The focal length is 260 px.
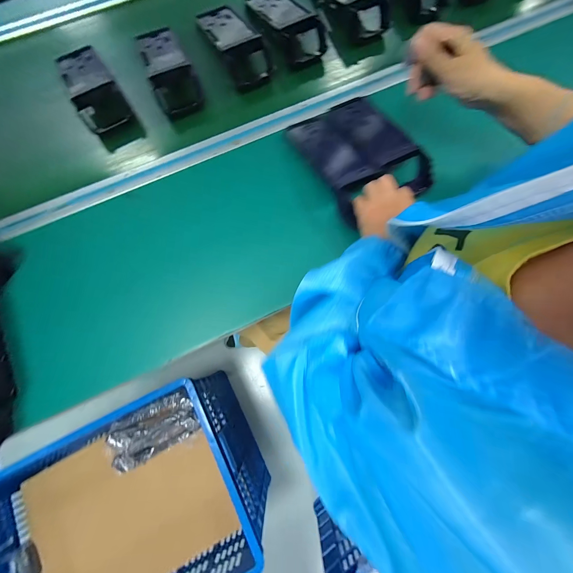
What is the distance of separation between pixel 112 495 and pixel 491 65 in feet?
4.20

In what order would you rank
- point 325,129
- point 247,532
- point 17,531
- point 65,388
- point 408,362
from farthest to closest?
point 17,531 → point 247,532 → point 325,129 → point 65,388 → point 408,362

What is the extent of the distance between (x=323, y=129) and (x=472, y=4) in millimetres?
446

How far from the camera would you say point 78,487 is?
2.515ft

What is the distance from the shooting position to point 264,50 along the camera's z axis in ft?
1.57

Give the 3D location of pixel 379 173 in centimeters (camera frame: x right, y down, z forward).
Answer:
(14.1, -17.2, 39.0)

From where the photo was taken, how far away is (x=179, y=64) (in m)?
0.46

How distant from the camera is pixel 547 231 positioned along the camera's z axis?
0.18 metres

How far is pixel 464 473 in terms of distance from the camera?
0.397 feet

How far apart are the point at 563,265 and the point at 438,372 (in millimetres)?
103

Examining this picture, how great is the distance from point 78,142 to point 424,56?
58.2 cm

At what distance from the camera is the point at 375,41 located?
0.51 meters

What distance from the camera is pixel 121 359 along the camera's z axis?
1.307ft

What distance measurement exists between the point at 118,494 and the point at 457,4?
1.52 meters

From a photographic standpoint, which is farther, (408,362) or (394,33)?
(394,33)

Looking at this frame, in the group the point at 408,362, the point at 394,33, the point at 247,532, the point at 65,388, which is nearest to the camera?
the point at 408,362

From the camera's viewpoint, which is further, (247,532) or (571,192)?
(247,532)

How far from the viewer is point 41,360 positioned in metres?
0.37

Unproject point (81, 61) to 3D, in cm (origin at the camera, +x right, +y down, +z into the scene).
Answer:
(-39.3, -43.0, 49.2)

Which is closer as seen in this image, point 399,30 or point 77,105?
point 77,105

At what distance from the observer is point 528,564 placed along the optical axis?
0.10 m

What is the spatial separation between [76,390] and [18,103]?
58.4 cm

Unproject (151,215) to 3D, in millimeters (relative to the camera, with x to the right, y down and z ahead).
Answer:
(-235, -123, 448)
